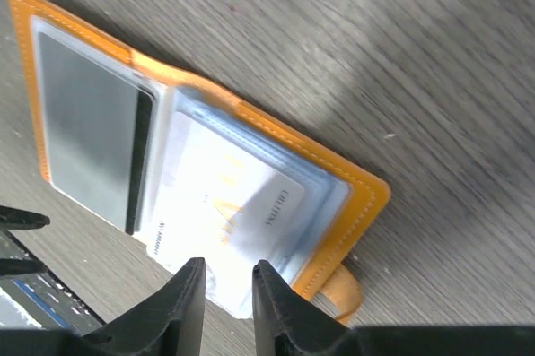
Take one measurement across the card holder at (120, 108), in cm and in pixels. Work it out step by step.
True span ≈ 16.2 cm
Edges: (26, 83), (347, 270)
Span in the image = √((347 − 26)² + (270 − 83)²) = 371 px
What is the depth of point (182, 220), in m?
0.166
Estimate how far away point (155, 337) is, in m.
0.073
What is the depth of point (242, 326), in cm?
21.4
